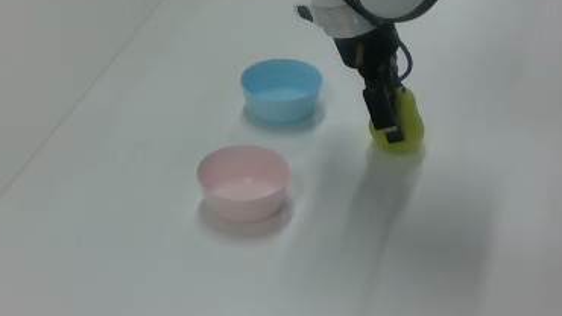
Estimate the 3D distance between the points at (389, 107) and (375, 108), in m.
0.02
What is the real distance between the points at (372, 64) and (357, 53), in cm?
2.4
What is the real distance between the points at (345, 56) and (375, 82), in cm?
4.9
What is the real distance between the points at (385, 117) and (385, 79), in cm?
4.9
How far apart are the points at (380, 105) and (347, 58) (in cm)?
7.1
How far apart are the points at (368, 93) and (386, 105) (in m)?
0.03
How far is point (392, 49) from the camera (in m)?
1.13
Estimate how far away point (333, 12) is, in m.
1.09
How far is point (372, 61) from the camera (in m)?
1.13
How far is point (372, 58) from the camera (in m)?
1.13
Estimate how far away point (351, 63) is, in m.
1.14
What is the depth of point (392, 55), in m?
1.13
